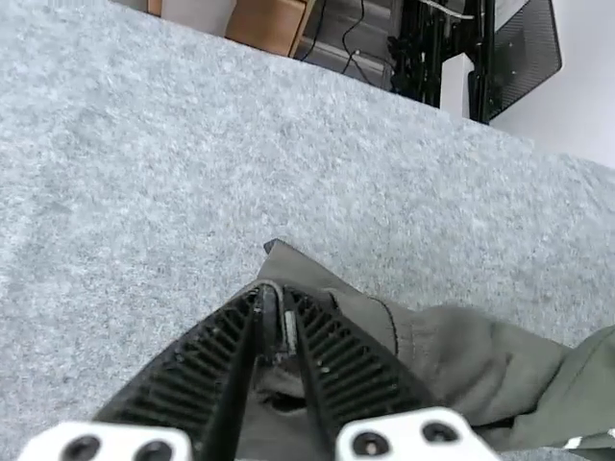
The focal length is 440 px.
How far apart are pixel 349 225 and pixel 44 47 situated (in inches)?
11.00

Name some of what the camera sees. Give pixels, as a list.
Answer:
- olive shirt (452,356)

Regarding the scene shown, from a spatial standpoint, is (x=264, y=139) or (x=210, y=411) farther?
(x=264, y=139)

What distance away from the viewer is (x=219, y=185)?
338mm

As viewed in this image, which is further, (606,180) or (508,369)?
(606,180)

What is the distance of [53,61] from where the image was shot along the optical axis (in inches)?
13.50

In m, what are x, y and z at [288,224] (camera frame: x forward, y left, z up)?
(0.342, 0.006, 0.001)

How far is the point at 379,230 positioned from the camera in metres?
0.36

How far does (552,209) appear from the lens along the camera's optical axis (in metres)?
0.40

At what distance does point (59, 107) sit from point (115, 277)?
141 millimetres

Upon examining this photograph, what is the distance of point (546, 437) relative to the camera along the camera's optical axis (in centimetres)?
23.7

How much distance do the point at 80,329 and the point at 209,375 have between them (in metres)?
0.23

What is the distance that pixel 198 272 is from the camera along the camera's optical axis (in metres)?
0.31

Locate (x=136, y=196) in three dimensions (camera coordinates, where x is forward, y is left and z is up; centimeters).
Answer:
(32.0, 11.7, 2.1)

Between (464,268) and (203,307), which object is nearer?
(203,307)

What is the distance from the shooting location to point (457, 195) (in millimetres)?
384

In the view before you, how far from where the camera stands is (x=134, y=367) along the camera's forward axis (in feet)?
0.93

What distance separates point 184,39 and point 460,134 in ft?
0.86
